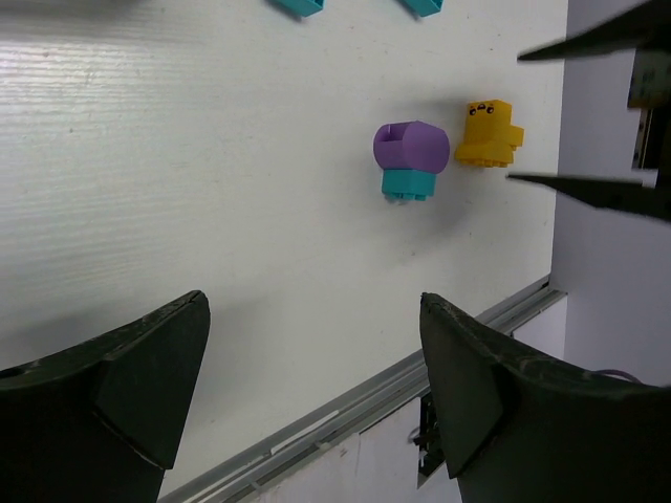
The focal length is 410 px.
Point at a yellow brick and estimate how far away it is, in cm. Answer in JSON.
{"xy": [488, 134], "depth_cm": 40.3}
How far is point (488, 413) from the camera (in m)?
0.085
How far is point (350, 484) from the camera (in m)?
0.387
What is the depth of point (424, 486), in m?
0.480
